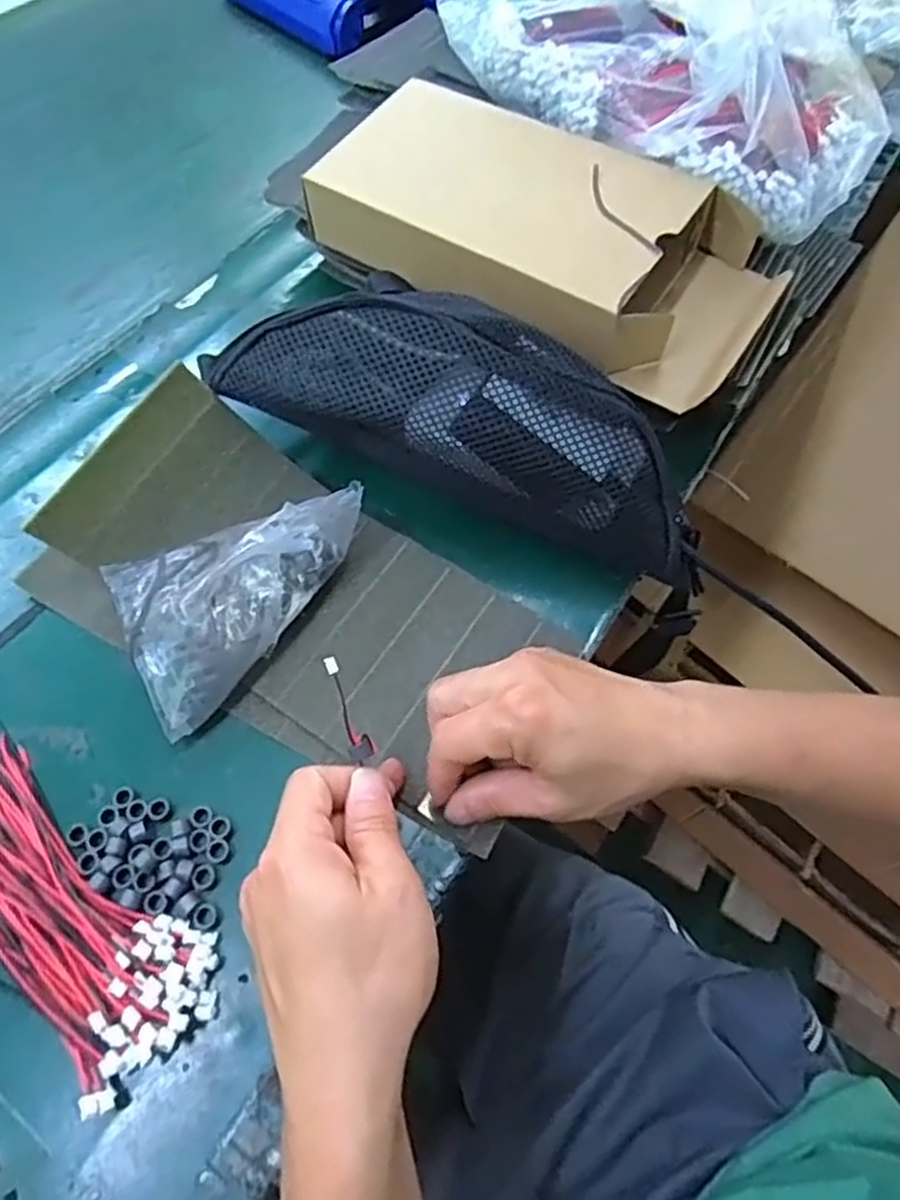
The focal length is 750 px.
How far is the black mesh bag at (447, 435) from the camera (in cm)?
42.5
